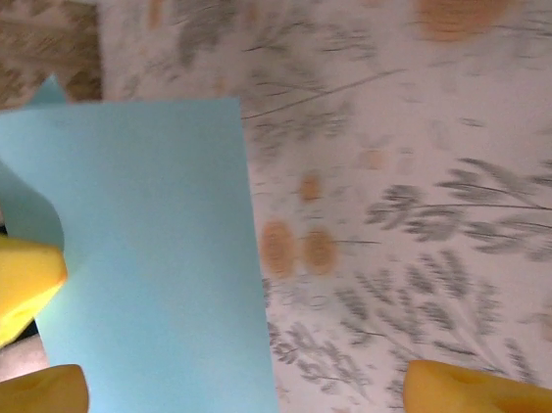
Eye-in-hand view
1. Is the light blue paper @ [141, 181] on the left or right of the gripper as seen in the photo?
left
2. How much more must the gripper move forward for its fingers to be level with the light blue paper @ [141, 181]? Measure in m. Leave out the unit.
0.069
